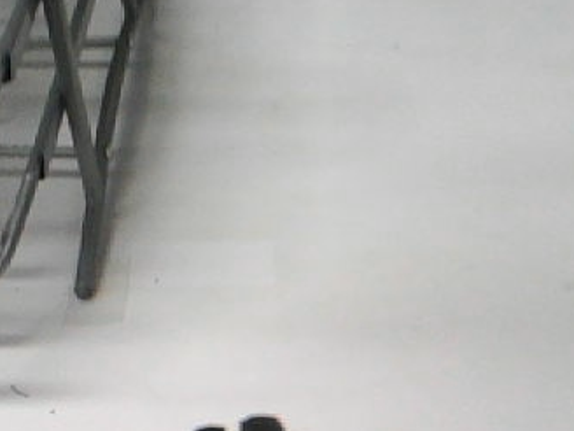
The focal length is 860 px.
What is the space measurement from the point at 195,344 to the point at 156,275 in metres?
0.05

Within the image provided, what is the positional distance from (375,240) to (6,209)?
0.666 ft

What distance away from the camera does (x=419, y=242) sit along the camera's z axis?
1.490 feet

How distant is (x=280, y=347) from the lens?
0.41 m

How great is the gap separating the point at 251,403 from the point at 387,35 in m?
0.28

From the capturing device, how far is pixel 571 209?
46.6 cm

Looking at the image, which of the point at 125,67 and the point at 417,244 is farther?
the point at 125,67

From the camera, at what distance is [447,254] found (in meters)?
0.45

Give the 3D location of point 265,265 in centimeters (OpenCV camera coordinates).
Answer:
(-1.1, 2.6, 44.6)

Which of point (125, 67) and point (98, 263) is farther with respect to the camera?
point (125, 67)

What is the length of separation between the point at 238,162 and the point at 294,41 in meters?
0.11

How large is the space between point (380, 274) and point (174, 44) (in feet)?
0.74

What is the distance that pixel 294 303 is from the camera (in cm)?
43.0

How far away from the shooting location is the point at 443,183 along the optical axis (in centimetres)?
48.0

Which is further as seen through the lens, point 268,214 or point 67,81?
point 268,214

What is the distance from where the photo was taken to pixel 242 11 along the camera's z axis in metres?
0.59

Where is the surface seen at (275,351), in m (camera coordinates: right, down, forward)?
(-0.005, 0.065, 0.412)

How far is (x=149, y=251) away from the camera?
454mm

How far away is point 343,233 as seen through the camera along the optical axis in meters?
0.46

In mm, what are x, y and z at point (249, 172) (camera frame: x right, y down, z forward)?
(-21, -24, 491)

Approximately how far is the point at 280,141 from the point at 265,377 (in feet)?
0.52

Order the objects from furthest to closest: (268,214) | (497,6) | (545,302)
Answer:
(497,6)
(268,214)
(545,302)

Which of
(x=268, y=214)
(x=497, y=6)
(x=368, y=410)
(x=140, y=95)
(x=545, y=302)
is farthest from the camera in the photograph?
(x=497, y=6)
